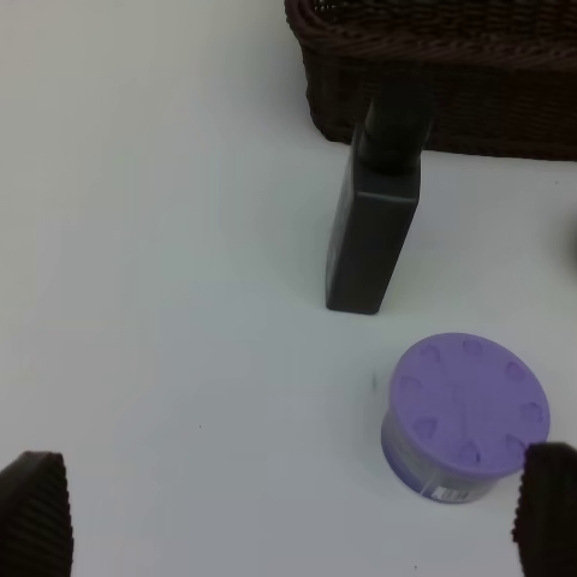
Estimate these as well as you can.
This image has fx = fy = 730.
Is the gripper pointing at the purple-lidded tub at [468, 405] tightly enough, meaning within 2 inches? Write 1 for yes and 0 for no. 0
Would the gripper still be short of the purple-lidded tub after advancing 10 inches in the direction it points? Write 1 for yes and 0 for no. 0
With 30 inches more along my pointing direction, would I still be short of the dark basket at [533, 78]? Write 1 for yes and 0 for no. 0
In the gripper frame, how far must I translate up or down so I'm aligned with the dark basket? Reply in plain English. I'd say 0.7 inches up.
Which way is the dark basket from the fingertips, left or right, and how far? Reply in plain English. Should be 6.3 inches right.
